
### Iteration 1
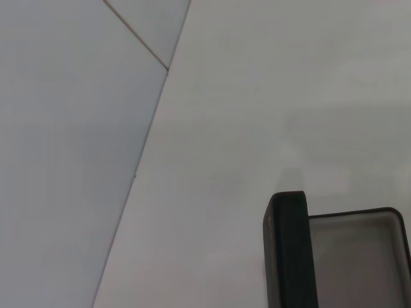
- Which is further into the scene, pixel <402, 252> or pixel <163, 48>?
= pixel <163, 48>
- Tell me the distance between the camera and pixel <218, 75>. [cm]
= 43.6

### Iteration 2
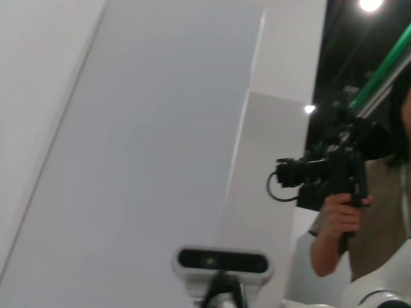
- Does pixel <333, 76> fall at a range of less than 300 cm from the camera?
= nope
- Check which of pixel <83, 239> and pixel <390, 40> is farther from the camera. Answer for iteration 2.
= pixel <390, 40>
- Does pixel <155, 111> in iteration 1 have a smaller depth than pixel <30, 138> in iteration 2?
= yep
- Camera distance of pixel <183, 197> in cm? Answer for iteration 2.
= 76.8
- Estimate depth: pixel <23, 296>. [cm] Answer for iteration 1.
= 31.4
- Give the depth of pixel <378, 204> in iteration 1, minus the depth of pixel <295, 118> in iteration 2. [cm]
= -149.2
